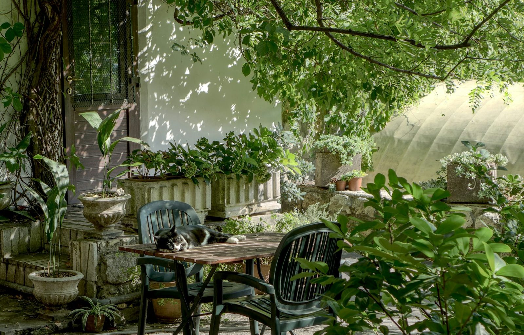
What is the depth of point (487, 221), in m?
7.727
